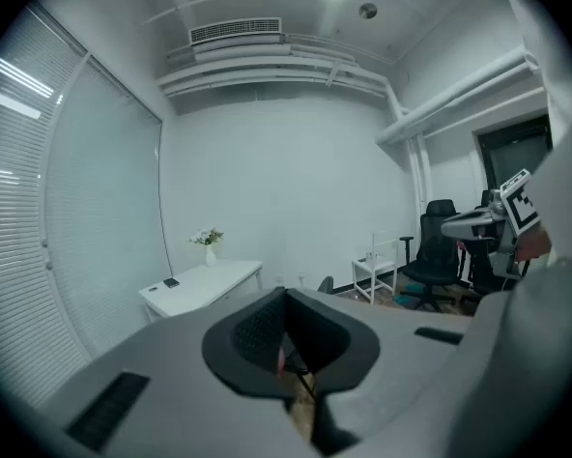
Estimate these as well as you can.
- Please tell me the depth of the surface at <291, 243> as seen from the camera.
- approx. 1.70 m
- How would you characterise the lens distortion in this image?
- Strong fisheye distortion with dark corners.
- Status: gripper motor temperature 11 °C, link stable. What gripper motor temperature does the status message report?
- The status message reports a gripper motor temperature of 11 °C.
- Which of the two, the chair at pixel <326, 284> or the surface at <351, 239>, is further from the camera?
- the surface at <351, 239>
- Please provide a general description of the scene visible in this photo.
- The photo shows a wide-angle view of a room with pale walls, white pipes near the ceiling and glass panels with blinds on the left. A white table holding a vase of flowers stands near the back wall, while a white chair and black office seating are on the right. Part of a gripper with dark jaws fills the foreground.
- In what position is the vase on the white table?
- The vase is standing upright.
